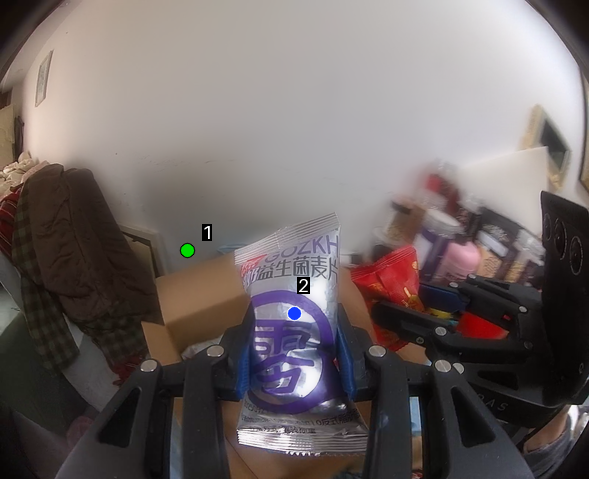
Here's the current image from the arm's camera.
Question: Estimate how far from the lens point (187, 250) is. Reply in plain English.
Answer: Roughly 0.714 m from the viewpoint.

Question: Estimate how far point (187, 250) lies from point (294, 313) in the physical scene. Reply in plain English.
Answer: Roughly 0.722 m in a straight line.

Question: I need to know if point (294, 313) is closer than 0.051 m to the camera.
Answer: No.

